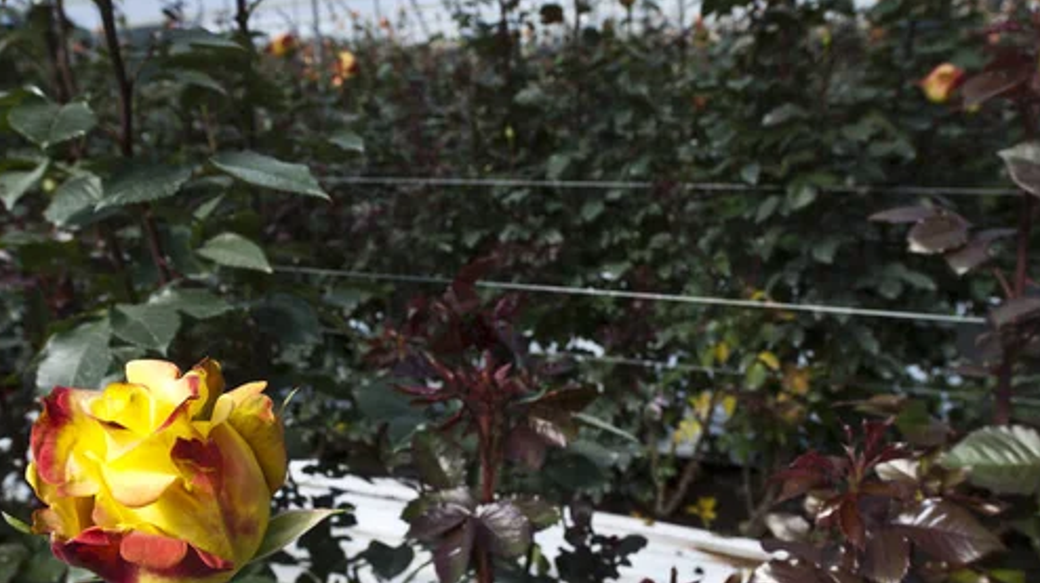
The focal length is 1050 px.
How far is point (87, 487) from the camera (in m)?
0.291
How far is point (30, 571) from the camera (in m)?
0.616
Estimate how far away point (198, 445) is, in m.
0.291
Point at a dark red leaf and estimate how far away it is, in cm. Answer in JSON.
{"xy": [948, 533], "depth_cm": 45.9}
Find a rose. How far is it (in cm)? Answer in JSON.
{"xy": [158, 478], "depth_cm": 28.6}
